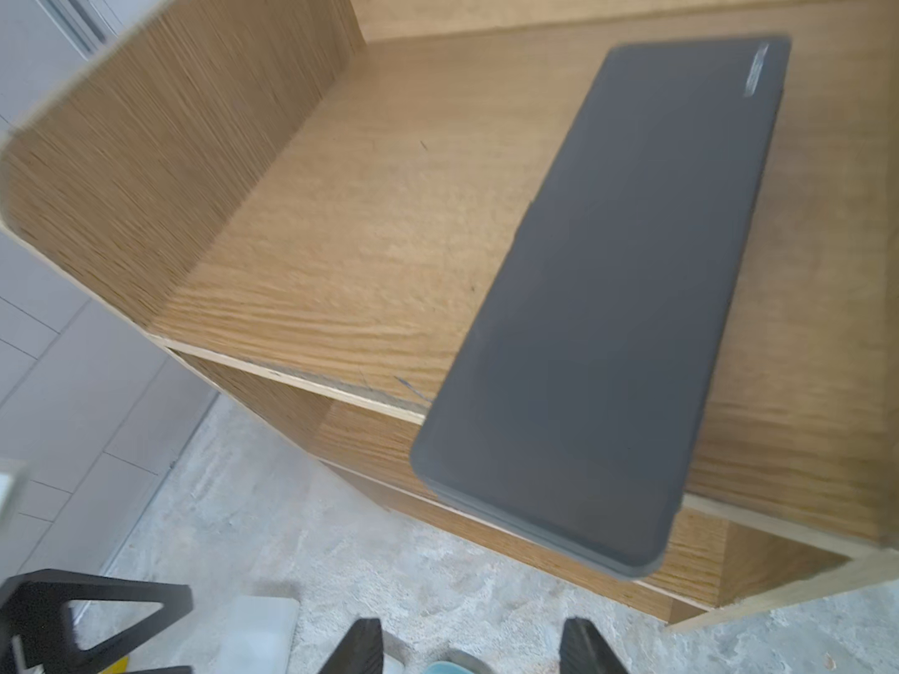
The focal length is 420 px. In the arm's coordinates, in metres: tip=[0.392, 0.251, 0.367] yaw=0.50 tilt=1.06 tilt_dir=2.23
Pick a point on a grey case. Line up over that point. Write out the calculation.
Grey case: pixel (556, 435)
Going straight down, the gripper lands at: (497, 641)
Error right in the picture ≈ 0.023 m
Error up in the picture ≈ 0.044 m
Picture right, in the arm's axes = (cos(yaw), sin(yaw)) = (cos(0.50), sin(0.50)) = (0.878, 0.479)
Picture up, in the arm's axes = (-sin(yaw), cos(yaw)) = (-0.479, 0.878)
Move = error right × picture right + error up × picture up = 0.023 × (0.878, 0.479) + 0.044 × (-0.479, 0.878) = (-0.001, 0.050) m
New position = tip + move = (0.392, 0.251) + (-0.001, 0.050) = (0.391, 0.301) m
Distance to move = √((-0.001)² + 0.050²) = 0.050 m
Lined up to begin with (within 0.02 m)? 0.050 ≥ 0.02, so no
